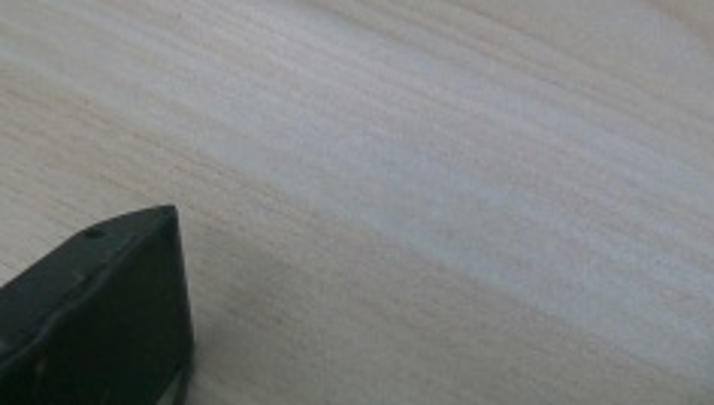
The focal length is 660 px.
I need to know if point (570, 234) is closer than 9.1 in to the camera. Yes
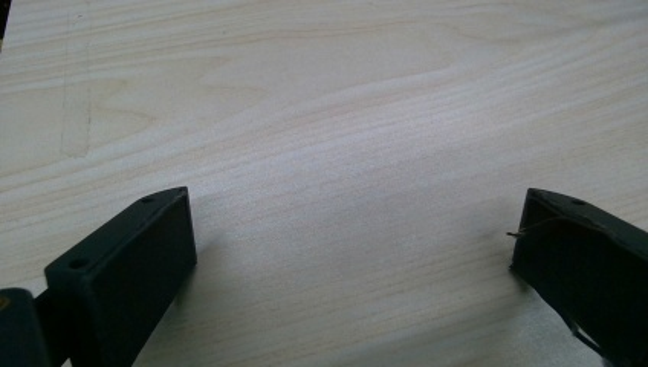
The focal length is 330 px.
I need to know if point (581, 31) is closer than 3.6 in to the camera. No
